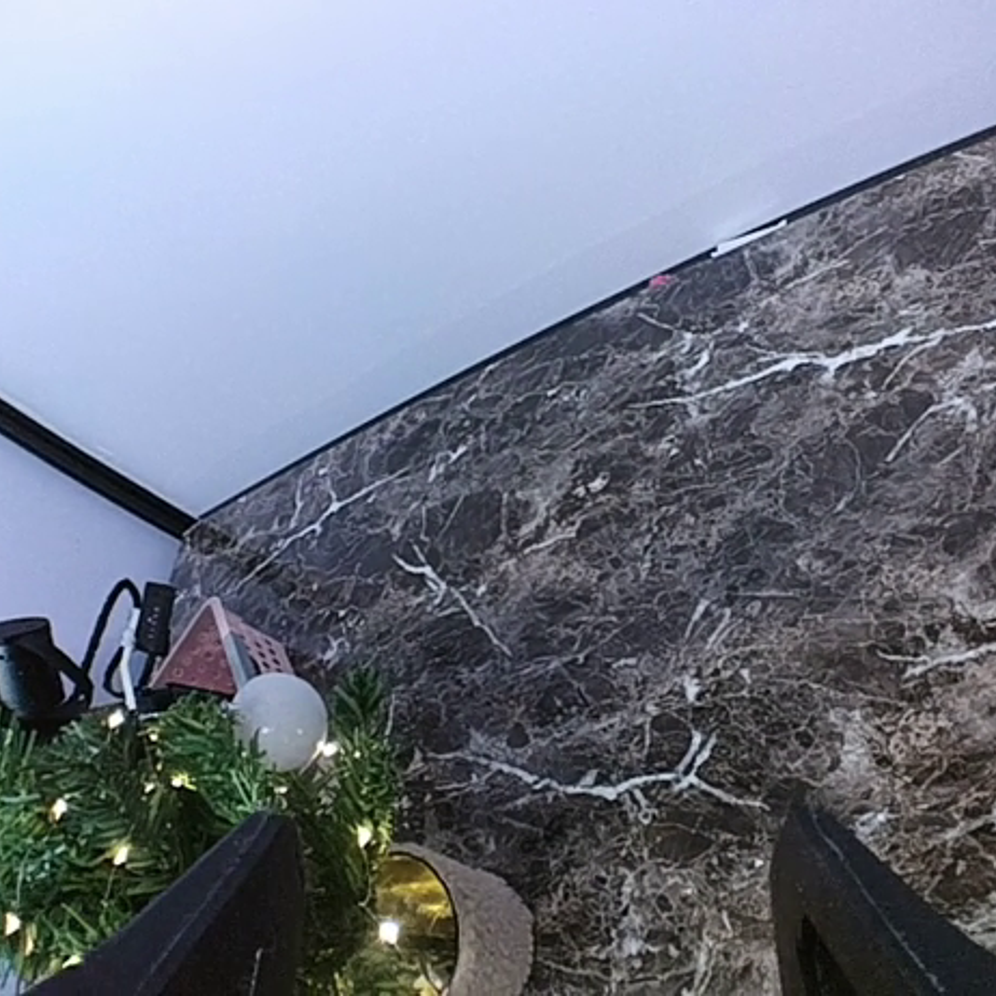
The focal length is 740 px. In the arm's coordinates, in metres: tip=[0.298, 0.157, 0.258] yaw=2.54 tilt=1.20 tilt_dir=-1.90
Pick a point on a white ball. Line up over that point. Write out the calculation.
White ball: at (279, 706)
Where the gripper would land: (883, 902)
Gap right in the image: about -0.218 m
Gap up in the image: about 0.099 m
Image right, in the arm's axes = (cos(yaw), sin(yaw)) = (cos(2.54), sin(2.54)) = (-0.824, 0.566)
Image up, in the arm's axes = (-sin(yaw), cos(yaw)) = (-0.566, -0.824)
Move = gap right * image right + gap up * image up = -0.218 * (-0.824, 0.566) + 0.099 * (-0.566, -0.824) = (0.124, -0.205) m
Target = tip + move = (0.298, 0.157) + (0.124, -0.205) = (0.422, -0.048) m
Length of the move = sqrt(0.124^2 + (-0.205)^2) = 0.240 m
Lined up already (within 0.02 m)? 0.240 >= 0.02, so no
